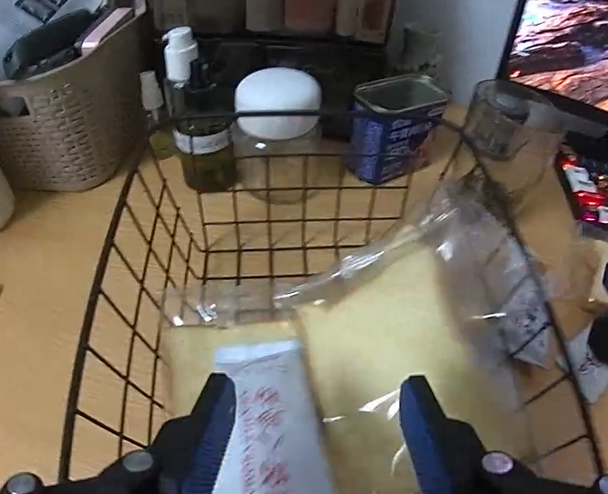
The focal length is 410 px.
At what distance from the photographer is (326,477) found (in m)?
0.135

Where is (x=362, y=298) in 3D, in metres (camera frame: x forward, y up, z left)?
(0.196, -0.025, -0.028)

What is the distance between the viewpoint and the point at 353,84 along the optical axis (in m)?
0.388

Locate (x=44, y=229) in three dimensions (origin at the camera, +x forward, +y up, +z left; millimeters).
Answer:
(348, 20, 256)

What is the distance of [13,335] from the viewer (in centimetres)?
27.3

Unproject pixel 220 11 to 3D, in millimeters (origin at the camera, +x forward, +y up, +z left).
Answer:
(346, 228, 81)

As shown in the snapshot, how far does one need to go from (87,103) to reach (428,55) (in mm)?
374

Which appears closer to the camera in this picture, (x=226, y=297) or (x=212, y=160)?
(x=226, y=297)

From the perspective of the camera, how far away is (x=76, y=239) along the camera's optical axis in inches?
13.48

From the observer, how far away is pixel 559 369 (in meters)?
0.274

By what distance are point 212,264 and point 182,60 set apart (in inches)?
7.20

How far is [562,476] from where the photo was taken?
217 mm

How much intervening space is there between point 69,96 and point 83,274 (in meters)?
0.155

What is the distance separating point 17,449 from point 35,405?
38 millimetres

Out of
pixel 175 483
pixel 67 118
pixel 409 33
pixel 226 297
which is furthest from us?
pixel 409 33

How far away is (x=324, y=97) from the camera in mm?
398

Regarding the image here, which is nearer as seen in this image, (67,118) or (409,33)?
(67,118)

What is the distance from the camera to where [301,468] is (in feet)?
0.456

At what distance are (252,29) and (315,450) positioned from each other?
14.37 inches

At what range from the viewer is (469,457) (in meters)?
0.076

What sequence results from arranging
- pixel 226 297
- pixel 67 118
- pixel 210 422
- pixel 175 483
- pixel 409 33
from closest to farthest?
pixel 175 483
pixel 210 422
pixel 226 297
pixel 67 118
pixel 409 33

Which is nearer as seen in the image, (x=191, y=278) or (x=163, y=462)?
(x=163, y=462)

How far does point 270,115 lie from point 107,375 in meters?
0.218
